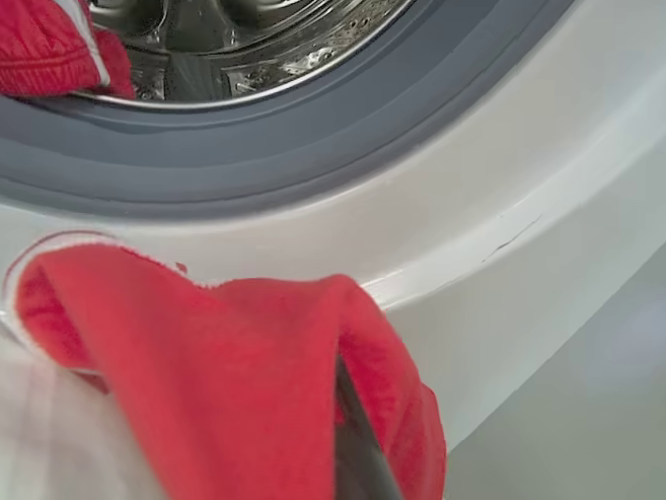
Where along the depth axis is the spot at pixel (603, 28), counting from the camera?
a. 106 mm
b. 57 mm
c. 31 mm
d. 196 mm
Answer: d
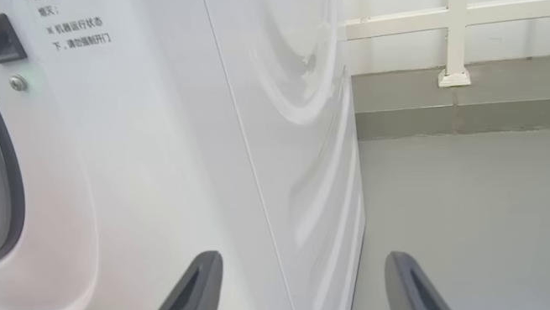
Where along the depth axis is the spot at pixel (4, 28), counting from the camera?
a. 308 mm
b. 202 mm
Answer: b
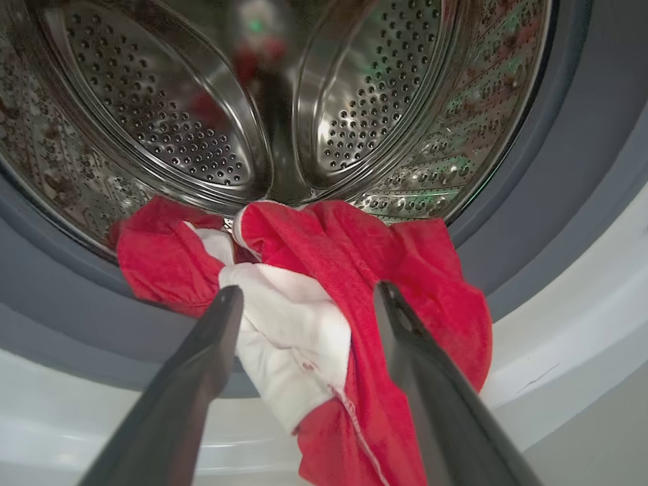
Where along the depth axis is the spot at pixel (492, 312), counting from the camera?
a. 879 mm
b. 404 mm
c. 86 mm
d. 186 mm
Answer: d
